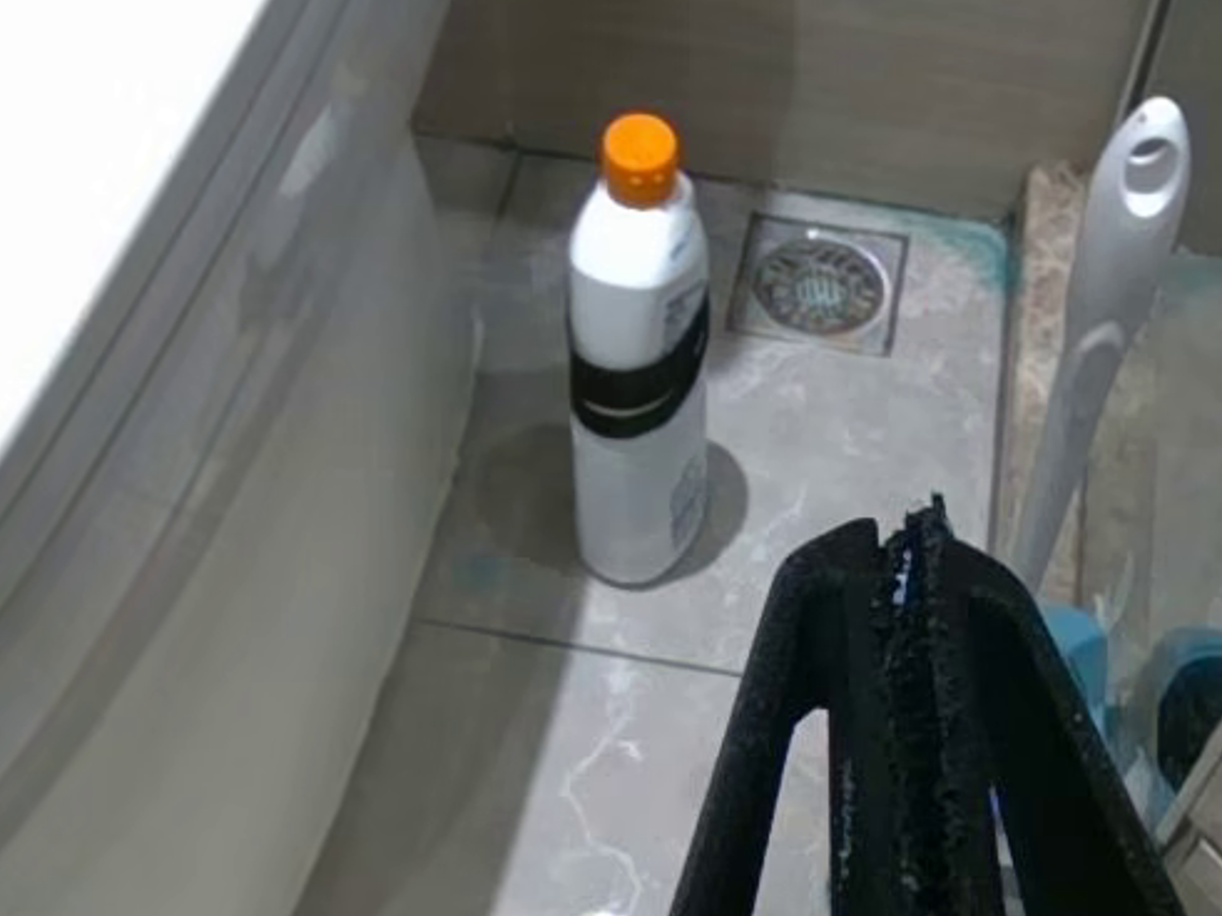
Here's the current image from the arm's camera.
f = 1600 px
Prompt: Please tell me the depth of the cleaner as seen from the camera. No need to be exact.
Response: 70 centimeters.

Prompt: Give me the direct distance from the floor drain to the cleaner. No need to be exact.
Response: 29 centimeters.

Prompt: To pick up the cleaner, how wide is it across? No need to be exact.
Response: 6 centimeters.

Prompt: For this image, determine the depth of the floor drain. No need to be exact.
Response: 96 centimeters.

